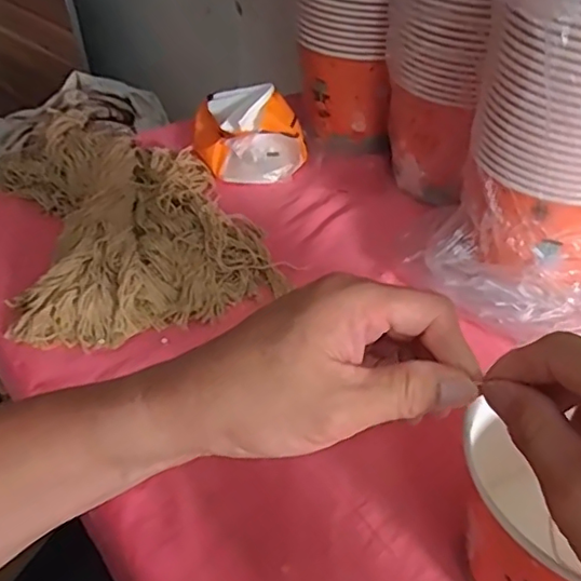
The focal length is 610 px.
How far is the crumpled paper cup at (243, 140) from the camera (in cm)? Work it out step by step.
Edge pixels: (193, 136), (305, 137)
Real size: about 13.7 cm
Apparent size = sqrt((305 - 193)^2 + (137 - 136)^2) = 112 px
Distance from the camera = focal length * real size / apparent size = 610 * 13.7 / 112 = 74.6 cm
